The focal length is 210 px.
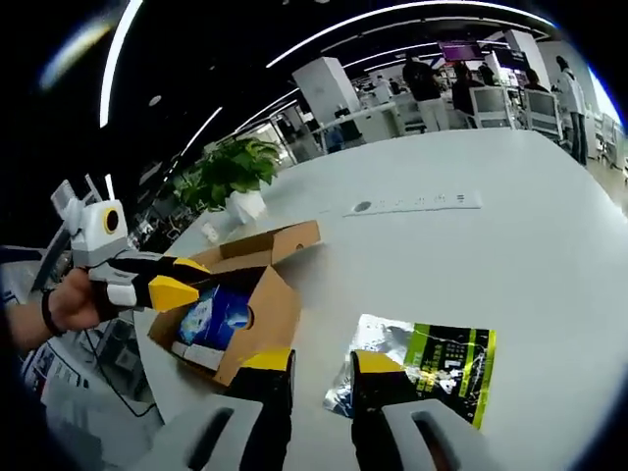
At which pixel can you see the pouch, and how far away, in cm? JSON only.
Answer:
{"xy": [432, 363], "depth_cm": 16.3}

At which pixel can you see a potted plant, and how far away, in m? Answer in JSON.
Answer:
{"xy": [230, 167], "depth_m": 0.579}

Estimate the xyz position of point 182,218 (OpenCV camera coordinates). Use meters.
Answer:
(-3.729, -0.924, 4.566)

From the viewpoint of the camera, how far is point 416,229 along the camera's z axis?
32.0cm

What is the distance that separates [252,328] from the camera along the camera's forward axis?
206mm

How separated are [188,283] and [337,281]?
0.21 metres

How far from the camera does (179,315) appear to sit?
35.8 centimetres

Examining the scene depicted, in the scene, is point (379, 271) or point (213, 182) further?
point (213, 182)

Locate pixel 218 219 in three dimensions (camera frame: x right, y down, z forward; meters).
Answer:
(-0.583, -0.189, 1.052)

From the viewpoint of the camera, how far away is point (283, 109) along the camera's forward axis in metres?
4.85

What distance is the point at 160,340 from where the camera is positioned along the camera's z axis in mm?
302

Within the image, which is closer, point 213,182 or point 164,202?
point 213,182

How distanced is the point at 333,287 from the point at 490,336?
224mm

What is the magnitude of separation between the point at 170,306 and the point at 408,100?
3.12 meters

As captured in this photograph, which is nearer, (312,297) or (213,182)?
(312,297)

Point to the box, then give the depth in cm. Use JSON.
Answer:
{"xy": [265, 318], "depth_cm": 22.5}

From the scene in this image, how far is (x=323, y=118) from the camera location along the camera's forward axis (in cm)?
459.1

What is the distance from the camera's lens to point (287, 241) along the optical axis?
27.9cm

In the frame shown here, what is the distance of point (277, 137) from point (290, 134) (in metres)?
0.43

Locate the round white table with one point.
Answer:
(509, 265)

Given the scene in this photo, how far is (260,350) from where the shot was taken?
0.21m
